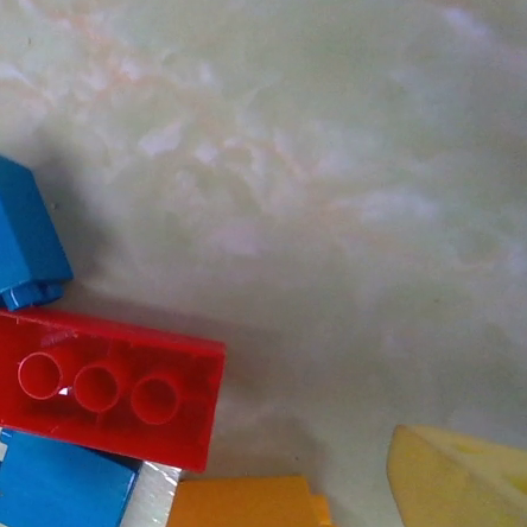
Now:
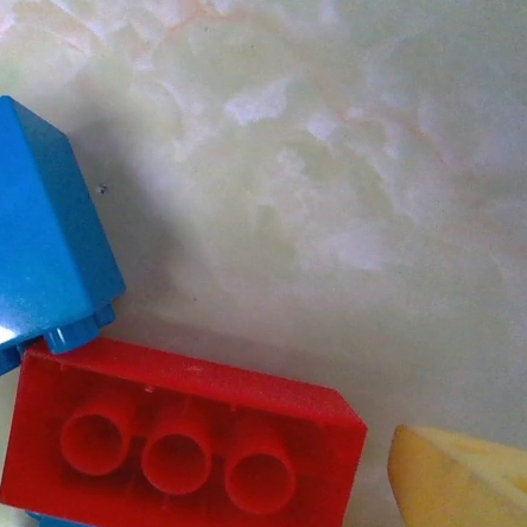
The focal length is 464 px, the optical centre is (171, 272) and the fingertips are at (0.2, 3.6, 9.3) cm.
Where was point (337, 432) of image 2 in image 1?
[206, 361]
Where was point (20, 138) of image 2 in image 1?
out of view
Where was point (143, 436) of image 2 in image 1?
[74, 370]
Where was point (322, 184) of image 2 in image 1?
[208, 194]
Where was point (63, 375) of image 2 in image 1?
[19, 327]
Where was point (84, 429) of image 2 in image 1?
[34, 366]
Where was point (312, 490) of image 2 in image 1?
[193, 409]
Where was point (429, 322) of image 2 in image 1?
[295, 293]
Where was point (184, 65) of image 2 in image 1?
[109, 117]
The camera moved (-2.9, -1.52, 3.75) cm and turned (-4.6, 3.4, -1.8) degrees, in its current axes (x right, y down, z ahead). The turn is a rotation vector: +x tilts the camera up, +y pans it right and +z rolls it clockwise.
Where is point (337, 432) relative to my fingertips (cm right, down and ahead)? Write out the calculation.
In image 1: (206, 361)
Lens distortion: small
Corrected for the turn = (206, 361) rotated by (4.6, -3.4, 1.8) degrees = (176, 323)
Shift in x = 176 - 337 = -161 px
Pixels from centre = 176 - 171 = 5 px
Depth = (focal length * move right - pixels from centre * move ahead) / shift = (464 * (-2.9) - 5 * 3.75) / (-161) = (-1345.6 - 18.75) / (-161) = -1364.35 / (-161) = 8.5 cm
Right of the camera = (x - centre x) * depth / focal length = (337 - 171) * 8.5 / 464 = 3.0 cm
Down from the camera = (y - centre y) * depth / focal length = (432 - 272) * 8.5 / 464 = 2.9 cm
Offset = (right, down, depth) - fingertips = (3.0, 2.9, 8.5) - (0.2, 3.6, 9.3) = (2.8, -0.7, -0.8) cm
Would the fingertips close on that exact spot? maybe
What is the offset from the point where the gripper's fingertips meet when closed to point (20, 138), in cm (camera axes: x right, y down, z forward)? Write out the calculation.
In image 1: out of view, so can't triangulate
Estimated depth ~ 7.4 cm
Right of the camera = (x - centre x) * depth / focal length = (20 - 171) * 7.4 / 464 = -2.4 cm
Down from the camera = (y - centre y) * depth / focal length = (138 - 272) * 7.4 / 464 = -2.1 cm
Offset = (right, down, depth) - fingertips = (-2.4, -2.1, 7.4) - (0.2, 3.6, 9.3) = (-2.6, -5.7, -1.9) cm
Would the fingertips close on that exact spot? no
